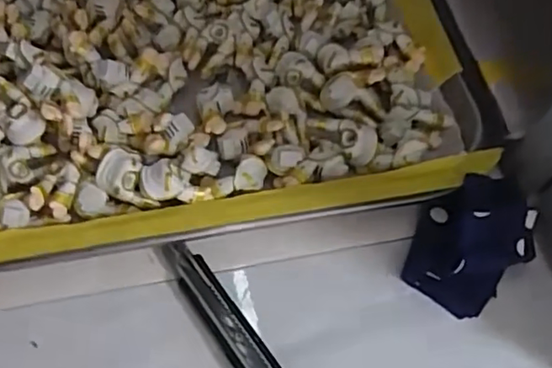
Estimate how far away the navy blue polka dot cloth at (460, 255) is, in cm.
24.0
